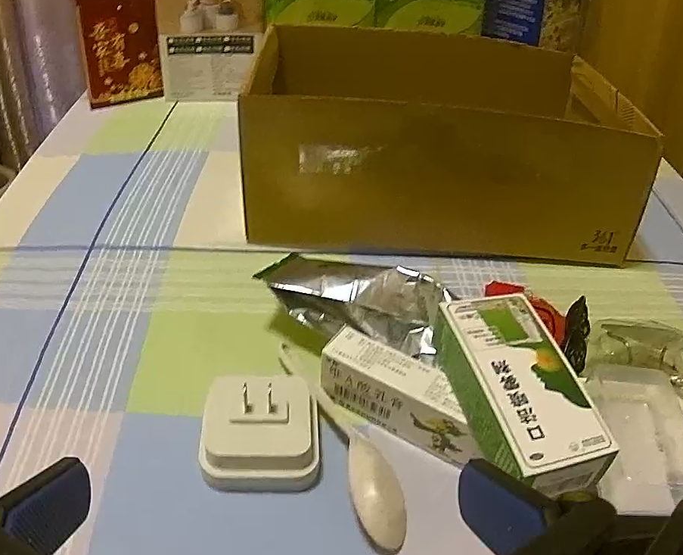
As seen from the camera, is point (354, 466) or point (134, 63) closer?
point (354, 466)

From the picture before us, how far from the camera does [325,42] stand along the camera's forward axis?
1.831ft

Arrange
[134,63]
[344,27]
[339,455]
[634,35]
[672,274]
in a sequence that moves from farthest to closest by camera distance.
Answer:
[634,35] → [134,63] → [344,27] → [672,274] → [339,455]

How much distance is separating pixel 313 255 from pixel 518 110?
1.028 feet

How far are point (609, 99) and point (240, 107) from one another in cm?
34.7

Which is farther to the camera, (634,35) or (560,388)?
(634,35)

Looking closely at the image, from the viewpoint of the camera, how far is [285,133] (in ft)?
1.31

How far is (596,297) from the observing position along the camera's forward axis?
442 mm

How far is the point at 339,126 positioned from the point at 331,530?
268mm

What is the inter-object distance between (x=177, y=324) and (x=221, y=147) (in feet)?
0.91

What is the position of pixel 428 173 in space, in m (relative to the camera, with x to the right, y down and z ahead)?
(0.066, -0.079, 0.419)

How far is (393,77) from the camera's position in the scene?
58.2 centimetres

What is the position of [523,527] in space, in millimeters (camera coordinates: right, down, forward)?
(38, 49, 102)

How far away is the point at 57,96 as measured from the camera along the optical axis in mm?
1548

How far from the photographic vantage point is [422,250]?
0.47 m

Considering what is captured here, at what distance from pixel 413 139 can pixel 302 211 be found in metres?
0.11

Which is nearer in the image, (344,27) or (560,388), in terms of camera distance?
(560,388)

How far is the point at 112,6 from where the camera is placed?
0.60 meters

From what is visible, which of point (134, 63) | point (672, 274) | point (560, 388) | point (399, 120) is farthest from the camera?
point (134, 63)

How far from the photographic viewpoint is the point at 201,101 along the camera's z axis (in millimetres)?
700

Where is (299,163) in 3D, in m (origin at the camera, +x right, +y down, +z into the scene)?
(-0.030, -0.085, 0.415)

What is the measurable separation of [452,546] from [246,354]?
0.596 ft

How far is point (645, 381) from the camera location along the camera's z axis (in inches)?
13.06
